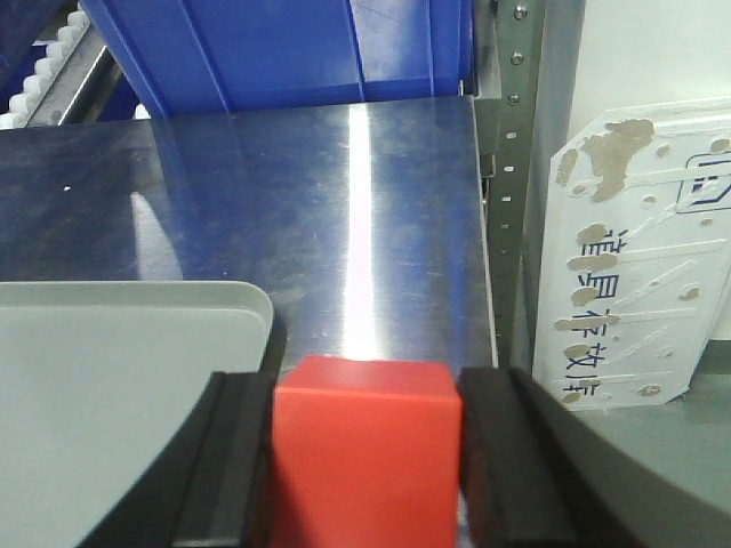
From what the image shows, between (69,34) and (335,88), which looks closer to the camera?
(335,88)

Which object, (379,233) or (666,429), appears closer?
(379,233)

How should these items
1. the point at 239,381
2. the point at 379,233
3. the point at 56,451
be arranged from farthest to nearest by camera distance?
1. the point at 379,233
2. the point at 56,451
3. the point at 239,381

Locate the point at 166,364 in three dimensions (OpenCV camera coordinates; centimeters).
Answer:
(-11.8, 6.5, 33.4)

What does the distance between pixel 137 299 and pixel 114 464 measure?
0.355 feet

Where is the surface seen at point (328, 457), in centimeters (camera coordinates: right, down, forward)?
(-0.6, 3.5, 9.7)

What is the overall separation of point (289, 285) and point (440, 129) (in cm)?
19.6

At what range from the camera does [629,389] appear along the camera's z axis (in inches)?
42.74

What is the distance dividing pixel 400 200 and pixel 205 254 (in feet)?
0.477

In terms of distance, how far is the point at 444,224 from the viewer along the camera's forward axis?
0.388 metres

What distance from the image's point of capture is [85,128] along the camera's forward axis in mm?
561

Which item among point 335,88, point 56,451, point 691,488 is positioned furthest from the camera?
point 691,488

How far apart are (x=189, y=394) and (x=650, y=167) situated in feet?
2.239

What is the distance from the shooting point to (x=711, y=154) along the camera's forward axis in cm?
74.9

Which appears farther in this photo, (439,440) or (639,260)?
(639,260)

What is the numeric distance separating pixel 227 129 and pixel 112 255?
0.536ft

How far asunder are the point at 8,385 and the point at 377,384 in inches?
13.30

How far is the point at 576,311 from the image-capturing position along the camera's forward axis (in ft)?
3.105

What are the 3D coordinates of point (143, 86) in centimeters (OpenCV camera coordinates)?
(-20.3, -15.3, 51.9)

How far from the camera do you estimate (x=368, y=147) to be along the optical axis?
46.6cm

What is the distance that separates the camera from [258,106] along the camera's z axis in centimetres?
53.0

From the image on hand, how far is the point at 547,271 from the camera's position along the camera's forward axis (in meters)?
0.892

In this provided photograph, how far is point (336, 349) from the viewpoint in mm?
326
